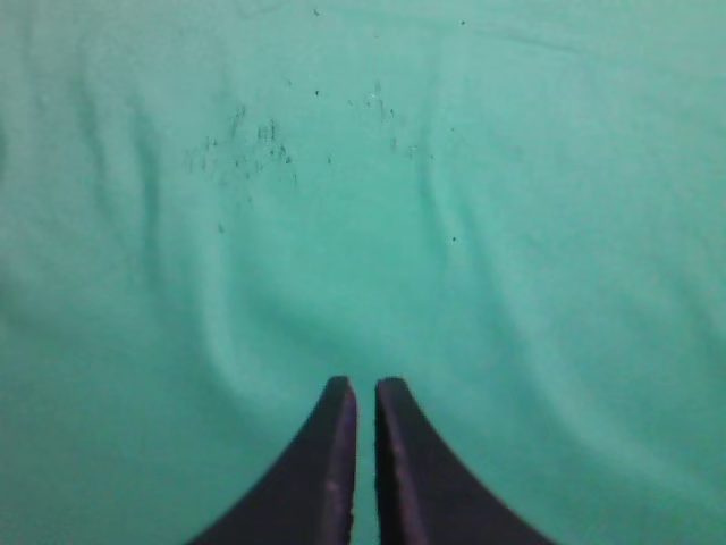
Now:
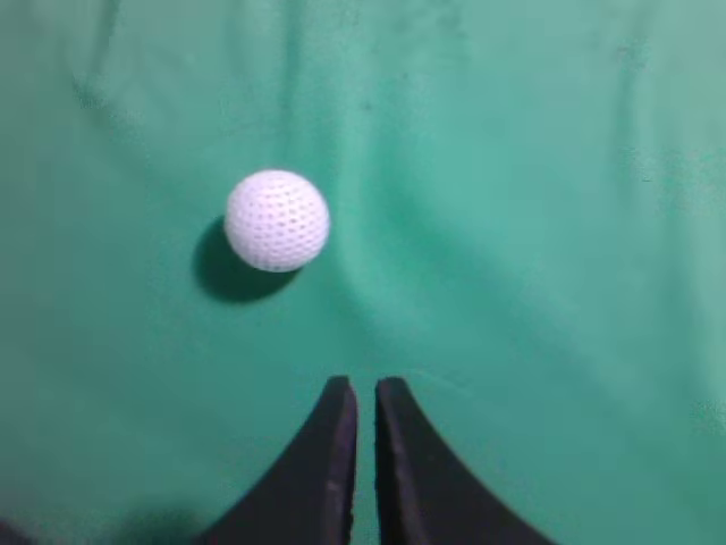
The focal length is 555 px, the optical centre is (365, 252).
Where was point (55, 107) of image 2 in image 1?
out of view
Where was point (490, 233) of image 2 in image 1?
[340, 309]
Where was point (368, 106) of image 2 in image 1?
[221, 227]
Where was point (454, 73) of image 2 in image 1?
[288, 189]
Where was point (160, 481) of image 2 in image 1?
out of view
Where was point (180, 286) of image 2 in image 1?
[67, 416]
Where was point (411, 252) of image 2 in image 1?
[275, 340]
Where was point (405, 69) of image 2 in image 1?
[248, 194]
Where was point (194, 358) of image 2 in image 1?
[85, 482]
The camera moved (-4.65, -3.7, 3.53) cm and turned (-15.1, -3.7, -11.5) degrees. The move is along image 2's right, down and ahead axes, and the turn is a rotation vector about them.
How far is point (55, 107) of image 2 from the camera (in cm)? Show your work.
Same point in image 1: out of view, so can't triangulate
Depth by eye ≈ 25.3 cm
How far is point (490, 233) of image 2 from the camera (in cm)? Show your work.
Same point in image 1: (340, 309)
Lens distortion: small
Corrected for the turn = (340, 309) rotated by (15.1, 3.7, 11.5) degrees = (380, 160)
Shift in x = 380 - 490 = -110 px
Pixels from centre = 380 - 365 = 15 px
Depth = (focal length * move right - pixels from centre * move ahead) / shift = (555 * (-4.65) - 15 * 3.53) / (-110) = (-2580.75 - 52.95) / (-110) = -2633.7 / (-110) = 23.9 cm
